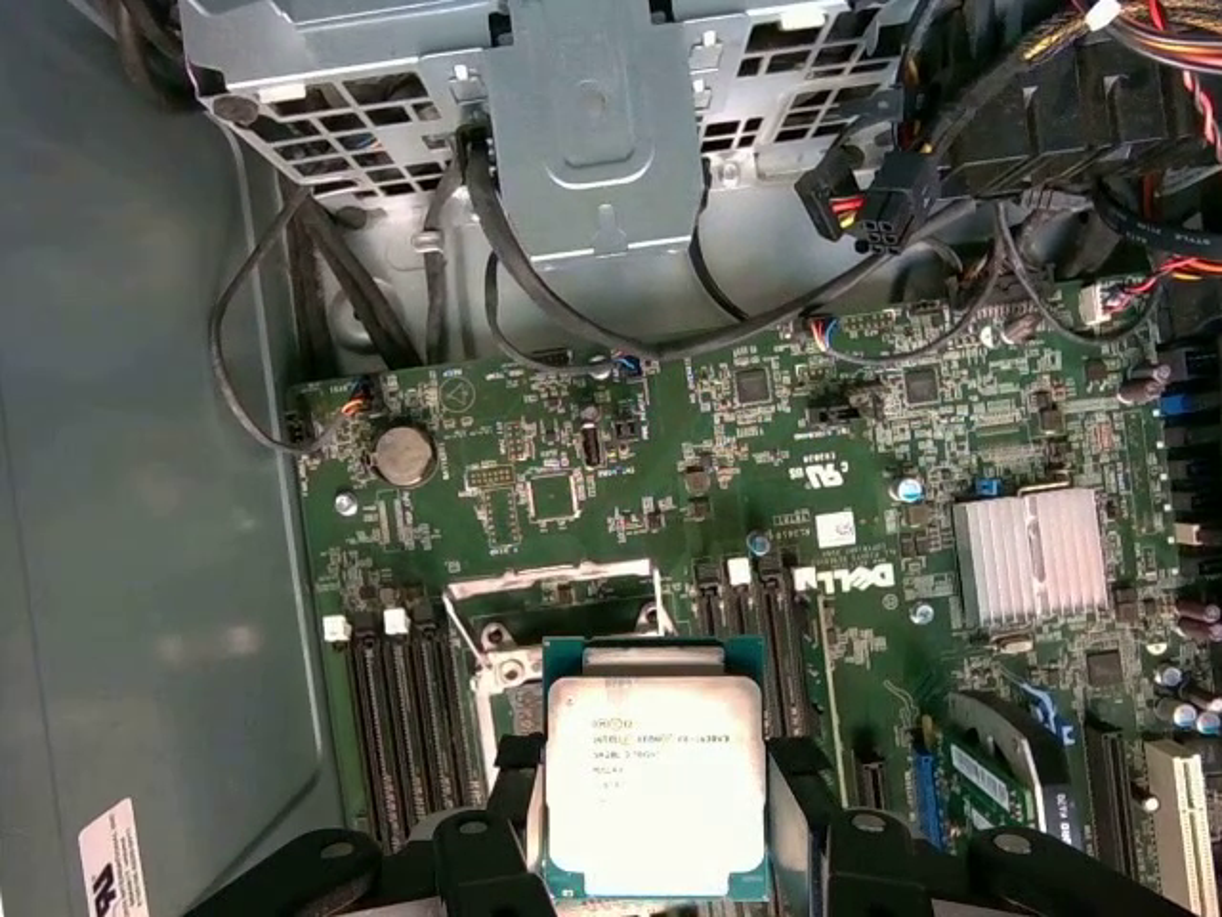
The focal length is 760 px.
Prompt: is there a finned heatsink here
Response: Yep.

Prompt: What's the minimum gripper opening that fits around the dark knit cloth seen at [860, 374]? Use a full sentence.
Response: I can't spot any dark knit cloth.

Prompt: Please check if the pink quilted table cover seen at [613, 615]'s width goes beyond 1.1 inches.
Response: There isn't a pink quilted table cover in this view.

